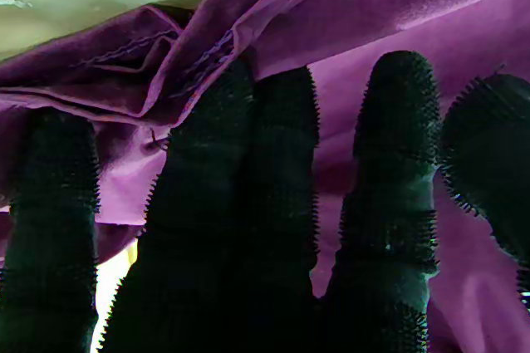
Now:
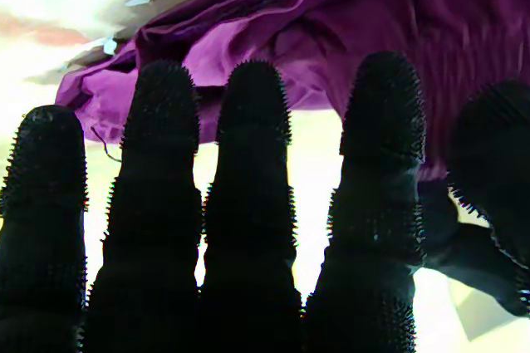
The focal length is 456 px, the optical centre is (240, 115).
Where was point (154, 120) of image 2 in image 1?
moved
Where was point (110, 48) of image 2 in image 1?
out of view
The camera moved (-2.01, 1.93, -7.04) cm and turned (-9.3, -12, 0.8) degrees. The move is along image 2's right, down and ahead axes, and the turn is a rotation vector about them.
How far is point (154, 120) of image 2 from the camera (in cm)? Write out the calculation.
In image 1: it moved, so can't triangulate
Depth ≈ 10.3 cm
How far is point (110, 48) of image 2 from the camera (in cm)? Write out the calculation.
In image 1: out of view, so can't triangulate
Depth ≈ 19.5 cm
